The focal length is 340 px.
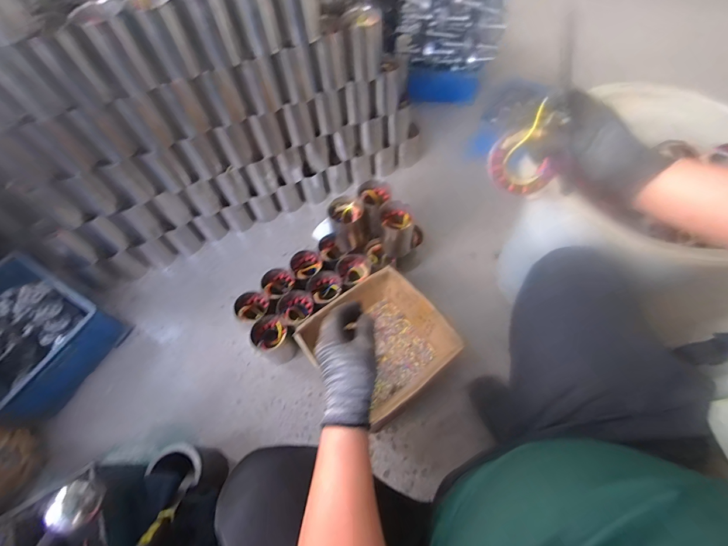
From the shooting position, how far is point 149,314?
101.8 cm

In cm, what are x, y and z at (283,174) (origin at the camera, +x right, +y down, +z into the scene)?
(-24.9, -30.5, 105.1)

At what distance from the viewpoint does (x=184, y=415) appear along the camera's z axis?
883mm

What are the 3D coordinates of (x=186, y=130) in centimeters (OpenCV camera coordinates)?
(-42.6, -34.3, 81.3)

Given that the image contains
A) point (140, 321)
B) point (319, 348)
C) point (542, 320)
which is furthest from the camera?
point (140, 321)

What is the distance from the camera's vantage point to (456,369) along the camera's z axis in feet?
3.024

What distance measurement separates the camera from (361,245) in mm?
958

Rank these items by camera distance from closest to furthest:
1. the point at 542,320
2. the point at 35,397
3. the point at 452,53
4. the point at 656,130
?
1. the point at 542,320
2. the point at 656,130
3. the point at 35,397
4. the point at 452,53

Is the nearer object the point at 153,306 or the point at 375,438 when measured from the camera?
the point at 375,438

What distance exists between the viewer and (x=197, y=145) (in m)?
0.856

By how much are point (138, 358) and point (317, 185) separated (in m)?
0.751

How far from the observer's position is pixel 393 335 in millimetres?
927

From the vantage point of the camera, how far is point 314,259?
978 mm

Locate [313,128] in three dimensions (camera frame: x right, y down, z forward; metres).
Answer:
(-0.144, -0.411, 0.966)

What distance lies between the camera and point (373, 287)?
89.8 centimetres

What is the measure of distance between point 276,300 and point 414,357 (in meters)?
0.399

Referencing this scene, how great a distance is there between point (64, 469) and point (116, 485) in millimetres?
350

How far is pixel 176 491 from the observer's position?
2.190ft

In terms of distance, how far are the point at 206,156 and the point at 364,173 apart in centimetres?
52.6

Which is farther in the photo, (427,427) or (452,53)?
(452,53)

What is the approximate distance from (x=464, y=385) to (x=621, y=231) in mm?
553

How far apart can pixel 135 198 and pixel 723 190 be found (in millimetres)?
1107

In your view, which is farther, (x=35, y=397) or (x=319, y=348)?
(x=35, y=397)
